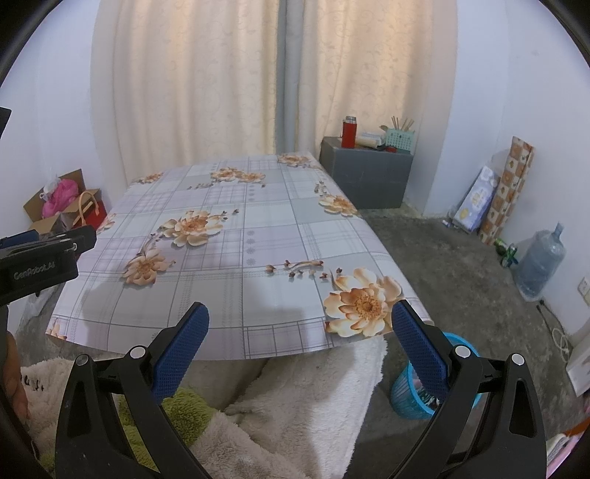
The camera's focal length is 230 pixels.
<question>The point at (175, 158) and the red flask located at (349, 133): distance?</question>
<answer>947 millimetres</answer>
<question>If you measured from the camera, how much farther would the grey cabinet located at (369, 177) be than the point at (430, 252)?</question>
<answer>181 millimetres</answer>
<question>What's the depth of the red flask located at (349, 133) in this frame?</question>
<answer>1056 millimetres</answer>
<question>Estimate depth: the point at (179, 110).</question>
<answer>906 millimetres</answer>
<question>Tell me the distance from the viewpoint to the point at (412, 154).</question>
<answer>1138 millimetres</answer>
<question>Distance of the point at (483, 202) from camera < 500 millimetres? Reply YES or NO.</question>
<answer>NO</answer>
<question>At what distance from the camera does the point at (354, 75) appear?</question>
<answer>1045 millimetres</answer>
